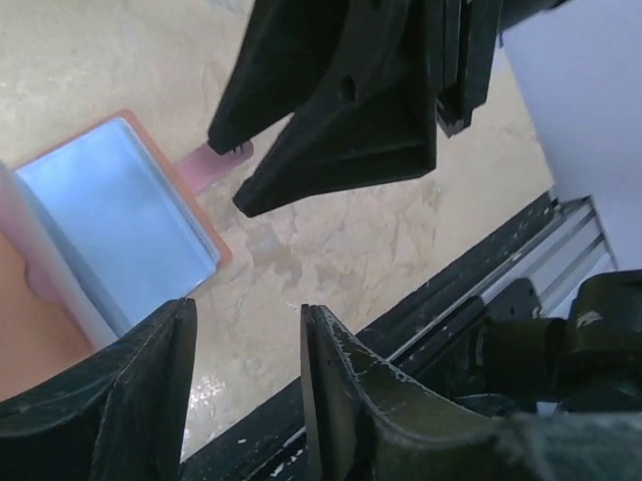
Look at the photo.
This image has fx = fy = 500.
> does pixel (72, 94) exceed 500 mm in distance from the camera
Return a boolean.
false
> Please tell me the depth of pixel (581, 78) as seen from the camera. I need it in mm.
584 mm
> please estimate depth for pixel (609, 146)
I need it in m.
0.592 m
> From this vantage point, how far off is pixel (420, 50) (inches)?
5.8 in
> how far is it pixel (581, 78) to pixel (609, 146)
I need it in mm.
82 mm
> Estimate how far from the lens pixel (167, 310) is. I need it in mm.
128 mm
